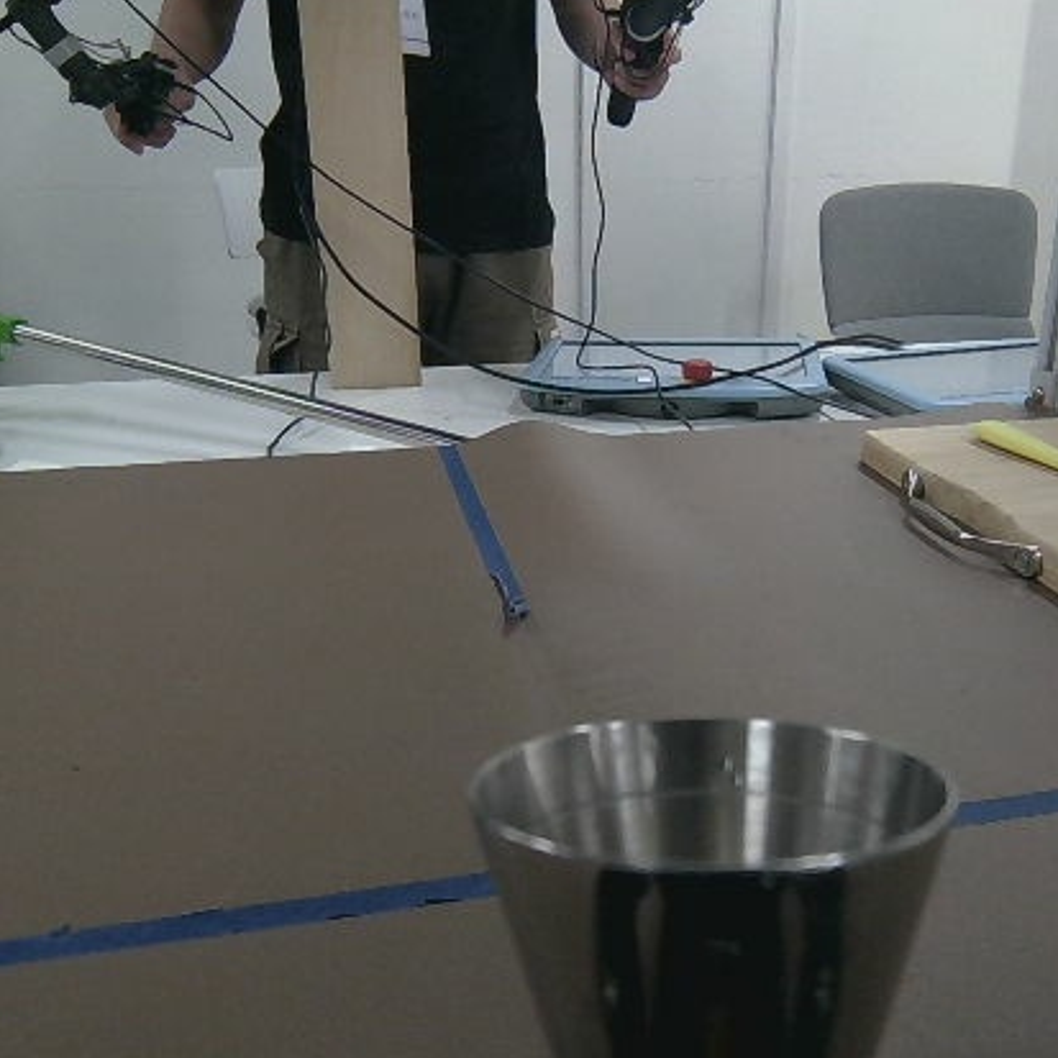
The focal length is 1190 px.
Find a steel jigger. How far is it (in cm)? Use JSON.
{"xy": [710, 941], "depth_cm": 16.1}
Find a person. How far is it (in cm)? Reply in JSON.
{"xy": [485, 131], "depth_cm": 154.1}
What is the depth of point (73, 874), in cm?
30.7
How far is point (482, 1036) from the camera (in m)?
0.255
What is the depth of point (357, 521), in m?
0.554
